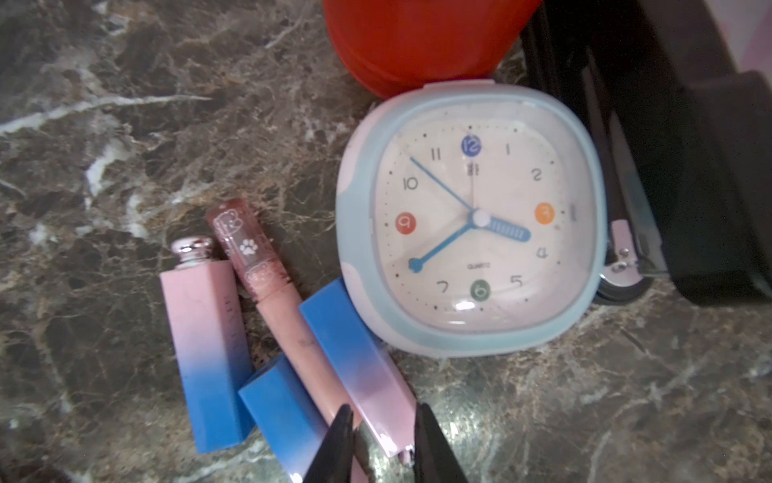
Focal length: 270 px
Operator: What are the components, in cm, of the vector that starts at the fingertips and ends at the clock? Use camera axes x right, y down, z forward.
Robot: 3.2, -6.4, 0.5
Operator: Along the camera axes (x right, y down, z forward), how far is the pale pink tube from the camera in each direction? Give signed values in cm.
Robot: -5.7, 0.0, 11.3
